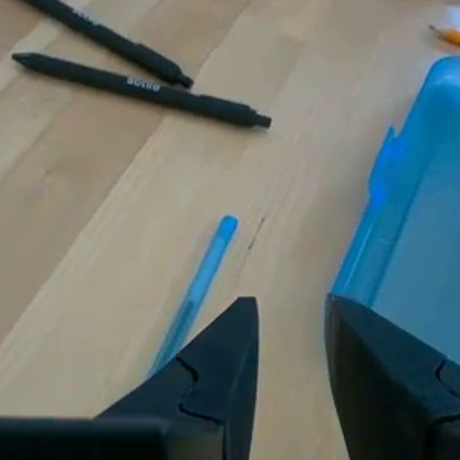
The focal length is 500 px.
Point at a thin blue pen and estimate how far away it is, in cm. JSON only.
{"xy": [185, 315], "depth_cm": 22.6}
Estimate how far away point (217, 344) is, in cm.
7.8
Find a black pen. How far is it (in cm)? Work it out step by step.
Location: (226, 110)
Edges: (12, 56), (270, 122)
Apparent span = √((270 - 12)² + (122 - 56)²) = 266 px
True span ≈ 14.6 cm
Depth = focal length · true span / apparent span = 500 · 14.6 / 266 = 27.4 cm
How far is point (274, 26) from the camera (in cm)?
32.3
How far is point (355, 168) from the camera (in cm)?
28.3
